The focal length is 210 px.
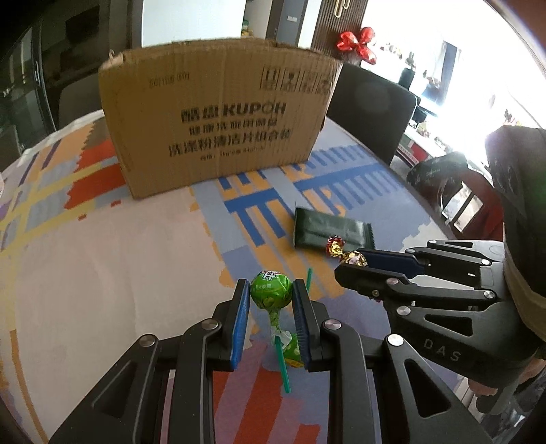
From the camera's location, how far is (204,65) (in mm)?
118

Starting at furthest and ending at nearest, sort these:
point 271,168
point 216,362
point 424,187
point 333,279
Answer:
point 424,187 > point 271,168 > point 333,279 > point 216,362

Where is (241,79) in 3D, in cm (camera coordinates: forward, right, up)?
(14.2, -2.5, 13.0)

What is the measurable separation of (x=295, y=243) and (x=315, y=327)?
0.368 feet

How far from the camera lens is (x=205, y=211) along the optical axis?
205mm

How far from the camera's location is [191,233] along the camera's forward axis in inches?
7.39

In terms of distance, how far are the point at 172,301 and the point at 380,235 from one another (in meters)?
0.227

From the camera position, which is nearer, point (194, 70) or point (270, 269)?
point (194, 70)

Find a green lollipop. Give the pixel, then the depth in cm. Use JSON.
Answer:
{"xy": [270, 290], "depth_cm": 11.3}

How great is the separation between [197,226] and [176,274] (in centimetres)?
5.2

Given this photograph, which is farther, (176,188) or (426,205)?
(426,205)

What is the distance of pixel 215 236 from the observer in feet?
0.624

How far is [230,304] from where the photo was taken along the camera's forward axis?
9.9cm

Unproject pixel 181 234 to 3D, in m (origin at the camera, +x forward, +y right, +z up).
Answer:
(0.185, -0.084, -0.002)

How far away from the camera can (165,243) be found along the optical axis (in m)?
0.177

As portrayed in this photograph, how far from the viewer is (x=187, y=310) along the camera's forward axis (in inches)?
5.79

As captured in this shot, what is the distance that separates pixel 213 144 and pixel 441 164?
569mm

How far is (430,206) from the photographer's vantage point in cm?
27.9
